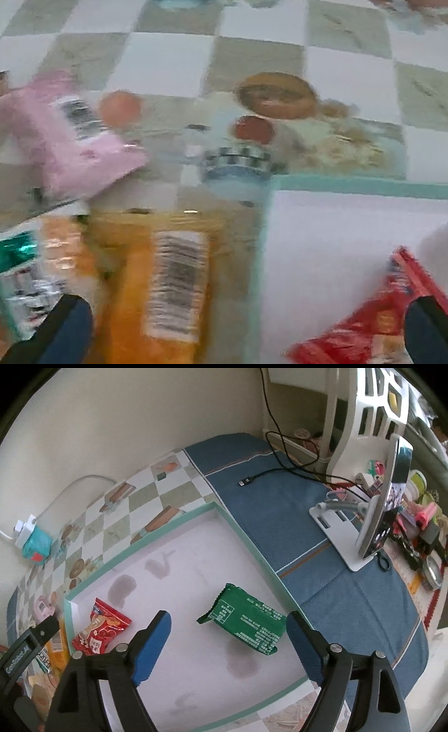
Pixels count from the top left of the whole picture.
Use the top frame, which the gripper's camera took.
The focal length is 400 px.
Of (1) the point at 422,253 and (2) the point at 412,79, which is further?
(2) the point at 412,79

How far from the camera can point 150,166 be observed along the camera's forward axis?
235mm

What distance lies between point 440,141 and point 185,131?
16.5 centimetres

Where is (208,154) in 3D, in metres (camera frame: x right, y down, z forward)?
(-0.009, -0.016, 0.238)

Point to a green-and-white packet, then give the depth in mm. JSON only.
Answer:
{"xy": [12, 283], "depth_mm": 143}

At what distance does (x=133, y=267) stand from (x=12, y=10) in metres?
0.308

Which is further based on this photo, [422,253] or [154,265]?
[422,253]

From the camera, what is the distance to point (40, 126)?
0.681 feet

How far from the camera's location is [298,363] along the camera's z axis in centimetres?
15.1

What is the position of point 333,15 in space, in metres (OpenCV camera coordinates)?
(0.085, -0.133, 0.294)

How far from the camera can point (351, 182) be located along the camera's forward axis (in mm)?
194

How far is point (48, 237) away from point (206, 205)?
9.2 centimetres

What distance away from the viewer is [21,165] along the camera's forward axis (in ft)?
0.791

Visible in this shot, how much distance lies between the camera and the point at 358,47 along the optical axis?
277 millimetres

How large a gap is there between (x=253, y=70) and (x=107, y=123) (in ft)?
0.343

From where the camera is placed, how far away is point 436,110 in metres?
0.248

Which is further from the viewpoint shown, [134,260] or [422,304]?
[134,260]

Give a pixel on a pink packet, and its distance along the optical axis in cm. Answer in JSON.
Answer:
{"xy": [67, 138], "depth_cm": 20.4}

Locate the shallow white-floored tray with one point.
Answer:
[261,330]

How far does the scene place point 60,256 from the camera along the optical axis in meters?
0.162

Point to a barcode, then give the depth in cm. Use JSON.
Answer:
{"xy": [159, 315], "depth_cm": 15.3}
